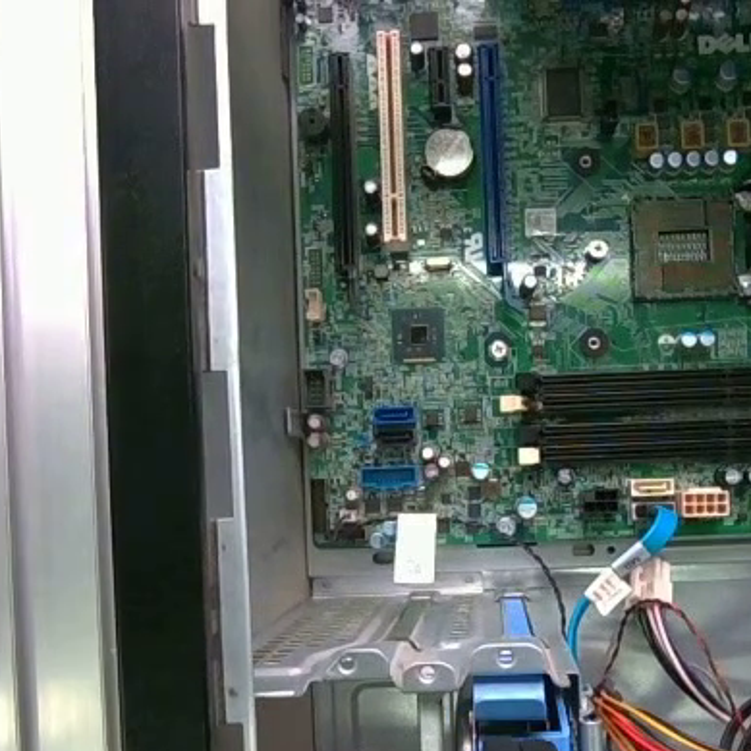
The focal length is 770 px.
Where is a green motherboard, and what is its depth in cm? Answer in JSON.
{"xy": [528, 240], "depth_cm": 31.4}
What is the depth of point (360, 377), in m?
0.314
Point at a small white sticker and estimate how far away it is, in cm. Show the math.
Position in the image: (416, 526)
Edges: (415, 514), (415, 584)
Size in the image = 584 − 514 = 70 px
Real size ≈ 2.4 cm
Distance from the camera = focal length × real size / size in the image = 770 × 2.4 / 70 = 26.4 cm
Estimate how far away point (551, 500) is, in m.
0.311
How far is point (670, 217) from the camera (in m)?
0.310
